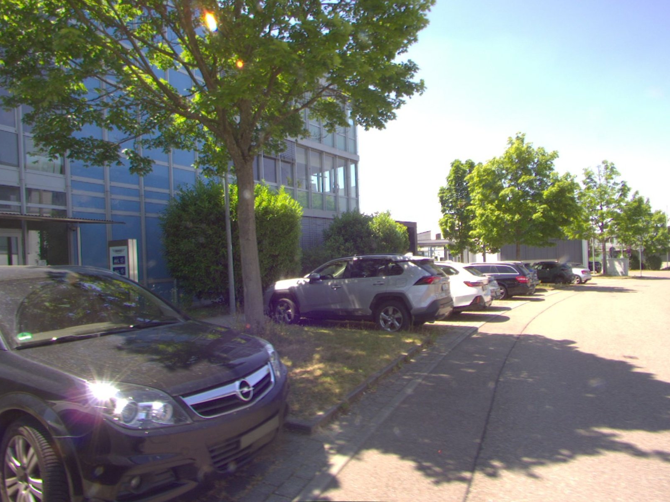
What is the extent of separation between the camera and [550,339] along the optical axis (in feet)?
26.8

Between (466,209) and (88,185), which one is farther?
(466,209)

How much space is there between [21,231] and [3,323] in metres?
10.4

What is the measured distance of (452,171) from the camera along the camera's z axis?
29.0m

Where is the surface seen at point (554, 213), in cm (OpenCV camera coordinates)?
(1175, -189, 2190)

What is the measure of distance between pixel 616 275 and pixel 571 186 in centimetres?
2054

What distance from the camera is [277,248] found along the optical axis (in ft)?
43.2

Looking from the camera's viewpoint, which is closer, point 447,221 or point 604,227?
point 447,221

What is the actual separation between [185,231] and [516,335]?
945 centimetres

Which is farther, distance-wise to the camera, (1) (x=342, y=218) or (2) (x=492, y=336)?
(1) (x=342, y=218)

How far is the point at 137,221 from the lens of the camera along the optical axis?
46.4 ft

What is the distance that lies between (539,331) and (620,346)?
5.83 ft

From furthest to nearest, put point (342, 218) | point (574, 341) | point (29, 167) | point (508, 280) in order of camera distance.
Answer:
point (342, 218), point (508, 280), point (29, 167), point (574, 341)

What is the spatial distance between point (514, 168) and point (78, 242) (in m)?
21.9

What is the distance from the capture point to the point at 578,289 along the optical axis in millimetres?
23473

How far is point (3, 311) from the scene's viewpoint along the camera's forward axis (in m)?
2.76

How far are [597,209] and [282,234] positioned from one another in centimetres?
3598

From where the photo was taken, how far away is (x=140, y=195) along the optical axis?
1423cm

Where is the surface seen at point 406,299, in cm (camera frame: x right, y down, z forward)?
(144, 95, 828)

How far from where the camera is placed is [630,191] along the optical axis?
35.3 m

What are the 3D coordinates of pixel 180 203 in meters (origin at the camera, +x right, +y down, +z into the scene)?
(-4.91, -1.45, 13.16)

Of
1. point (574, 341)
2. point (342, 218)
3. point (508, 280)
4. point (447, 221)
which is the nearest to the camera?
point (574, 341)

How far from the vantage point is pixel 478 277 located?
34.3 feet
